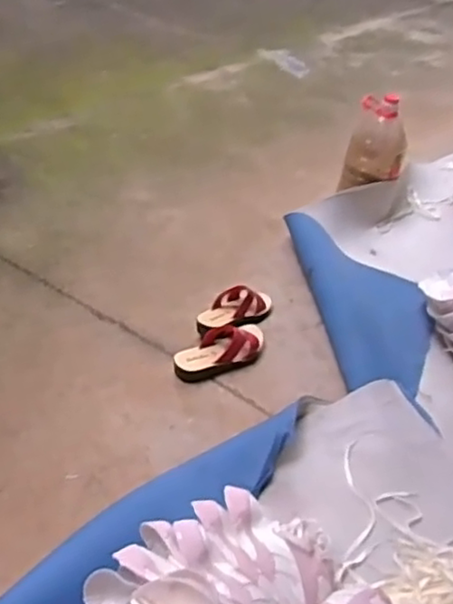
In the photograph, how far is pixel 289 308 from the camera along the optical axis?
159.6 cm

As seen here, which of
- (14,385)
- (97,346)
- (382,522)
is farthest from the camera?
(97,346)

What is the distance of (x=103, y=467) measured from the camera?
45.23 inches

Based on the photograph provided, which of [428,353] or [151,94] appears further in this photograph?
[151,94]

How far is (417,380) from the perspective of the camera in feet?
4.764

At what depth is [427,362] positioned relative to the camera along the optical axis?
1516 mm

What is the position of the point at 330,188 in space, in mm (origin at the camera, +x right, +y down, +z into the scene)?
(337, -365, 2176)

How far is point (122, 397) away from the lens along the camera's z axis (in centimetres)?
129.8

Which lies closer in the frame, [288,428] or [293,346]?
[288,428]

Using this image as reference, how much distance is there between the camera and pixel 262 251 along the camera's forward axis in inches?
69.03

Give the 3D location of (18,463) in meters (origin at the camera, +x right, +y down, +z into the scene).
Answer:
(-0.362, 0.282, 1.097)

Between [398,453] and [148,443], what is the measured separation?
477 mm

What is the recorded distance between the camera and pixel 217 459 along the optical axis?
42.81 inches

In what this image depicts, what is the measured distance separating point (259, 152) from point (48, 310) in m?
1.229

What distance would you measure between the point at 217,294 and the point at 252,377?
0.832ft

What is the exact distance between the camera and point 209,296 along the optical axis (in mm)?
1558

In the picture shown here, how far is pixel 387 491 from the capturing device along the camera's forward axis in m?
1.159

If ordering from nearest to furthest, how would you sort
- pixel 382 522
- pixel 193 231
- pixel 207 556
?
pixel 207 556 < pixel 382 522 < pixel 193 231

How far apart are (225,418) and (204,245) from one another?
637 millimetres

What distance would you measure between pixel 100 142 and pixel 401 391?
1357 mm

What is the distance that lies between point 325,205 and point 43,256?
0.793 m

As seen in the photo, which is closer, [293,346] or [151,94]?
[293,346]

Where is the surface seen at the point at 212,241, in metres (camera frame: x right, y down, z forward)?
(-0.042, -0.158, 1.776)
